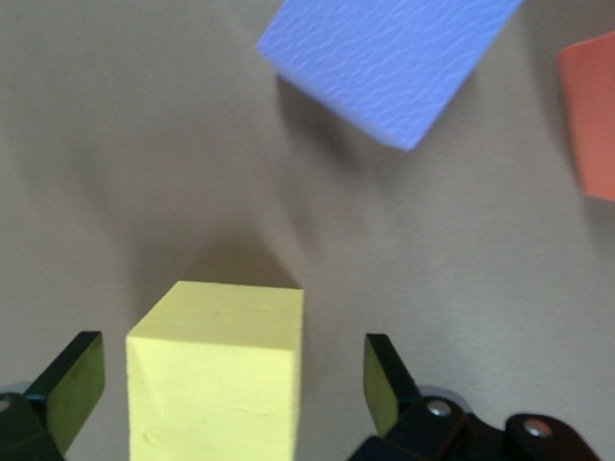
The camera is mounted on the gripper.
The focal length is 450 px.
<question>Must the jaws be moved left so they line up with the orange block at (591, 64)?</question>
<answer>no</answer>
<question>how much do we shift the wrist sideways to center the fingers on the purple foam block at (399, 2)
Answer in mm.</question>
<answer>52 mm right or so.</answer>
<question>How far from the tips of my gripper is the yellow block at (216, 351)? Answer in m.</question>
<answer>0.009 m away.</answer>
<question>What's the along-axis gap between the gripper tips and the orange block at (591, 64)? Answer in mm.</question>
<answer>About 11 mm along the axis.</answer>
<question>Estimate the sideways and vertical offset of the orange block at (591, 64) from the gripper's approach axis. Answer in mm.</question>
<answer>Move 134 mm right and 109 mm up.</answer>
